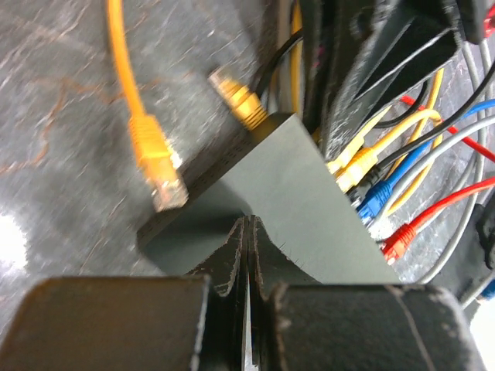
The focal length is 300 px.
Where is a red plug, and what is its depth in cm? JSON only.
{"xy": [394, 249], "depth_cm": 22.5}
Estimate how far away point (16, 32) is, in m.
0.126
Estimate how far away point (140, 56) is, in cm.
15.3
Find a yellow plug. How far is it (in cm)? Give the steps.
Location: (246, 107)
Edge pixels: (228, 104), (247, 89)
Size in the image = sqrt((247 - 228)^2 + (104 - 89)^2) = 24 px
Real size: about 1.4 cm
Distance = focal length * real size / size in the image = 300 * 1.4 / 24 = 17.5 cm
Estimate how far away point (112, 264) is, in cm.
15.3
